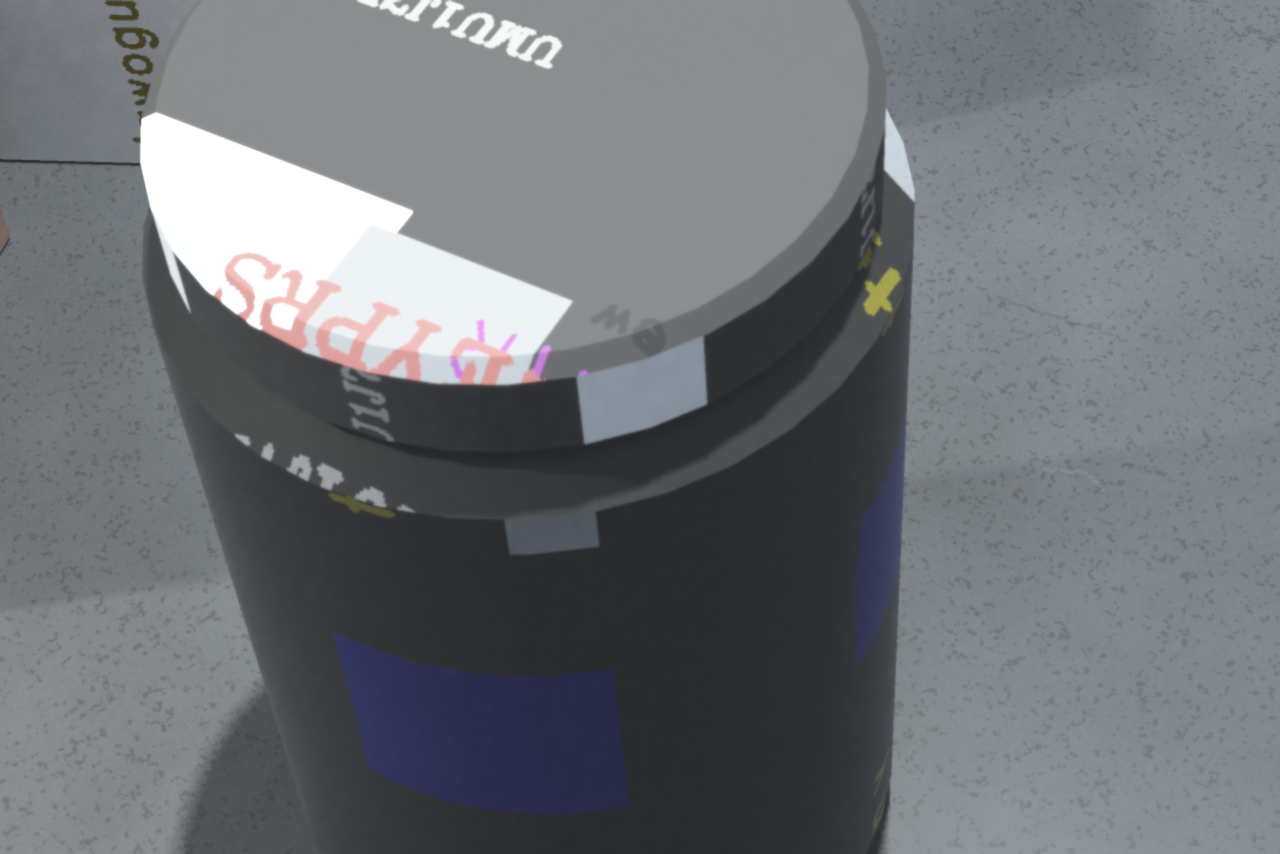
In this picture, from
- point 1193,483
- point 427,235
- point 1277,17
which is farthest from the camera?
point 1277,17

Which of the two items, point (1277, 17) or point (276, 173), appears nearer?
point (276, 173)

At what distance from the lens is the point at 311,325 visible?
0.856 ft

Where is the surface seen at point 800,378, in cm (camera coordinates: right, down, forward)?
(1.7, -0.5, 27.6)

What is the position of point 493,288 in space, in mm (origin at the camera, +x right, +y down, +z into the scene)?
(-15, -14, 263)

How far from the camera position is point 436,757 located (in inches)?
12.24

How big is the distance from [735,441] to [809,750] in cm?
7.1

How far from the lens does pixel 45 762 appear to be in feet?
1.308

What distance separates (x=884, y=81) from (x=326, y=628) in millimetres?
90

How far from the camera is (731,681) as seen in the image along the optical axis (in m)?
0.304

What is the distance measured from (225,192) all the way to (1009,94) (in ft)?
0.778

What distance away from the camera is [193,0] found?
0.445 metres

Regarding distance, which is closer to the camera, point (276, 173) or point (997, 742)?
point (276, 173)

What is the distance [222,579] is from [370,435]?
158mm

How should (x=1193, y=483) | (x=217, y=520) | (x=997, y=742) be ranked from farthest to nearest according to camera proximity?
(x=1193, y=483)
(x=997, y=742)
(x=217, y=520)

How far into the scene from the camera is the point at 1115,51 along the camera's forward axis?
48.4cm

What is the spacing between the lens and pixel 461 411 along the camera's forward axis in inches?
10.28

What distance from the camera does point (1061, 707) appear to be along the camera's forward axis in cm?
39.5

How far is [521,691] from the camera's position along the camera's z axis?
11.63 inches

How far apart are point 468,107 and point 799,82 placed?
1.42 inches

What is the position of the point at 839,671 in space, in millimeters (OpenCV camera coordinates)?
(25, 31, 323)

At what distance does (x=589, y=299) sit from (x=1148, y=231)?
217mm
